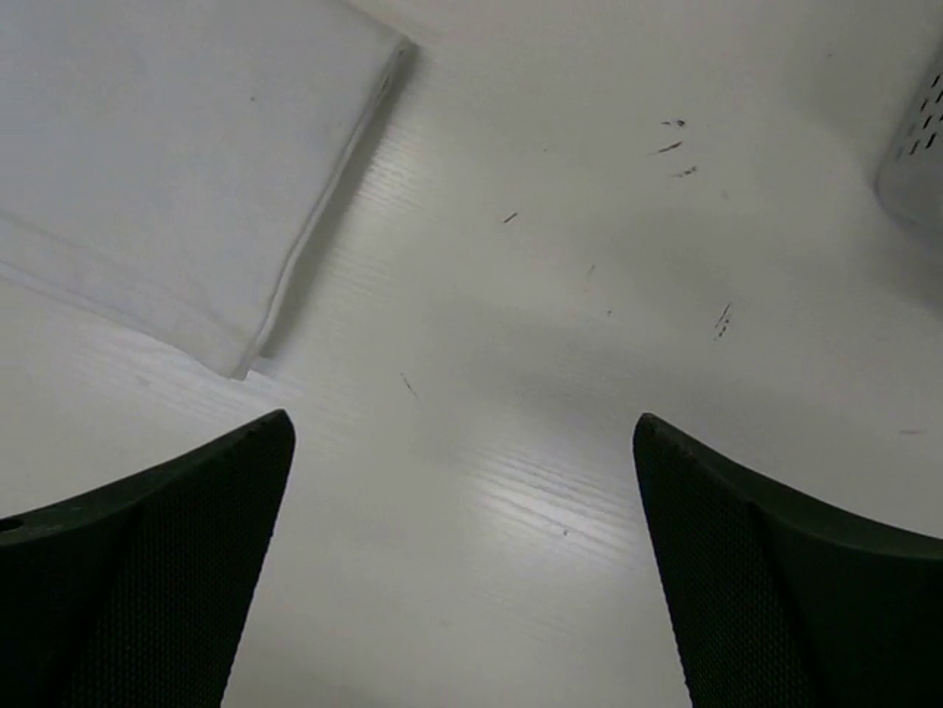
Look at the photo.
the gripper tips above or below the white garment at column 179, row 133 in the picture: below
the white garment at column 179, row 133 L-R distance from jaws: 14 cm to the left
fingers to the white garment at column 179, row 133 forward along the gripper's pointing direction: 16 cm
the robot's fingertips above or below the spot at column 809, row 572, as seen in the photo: above
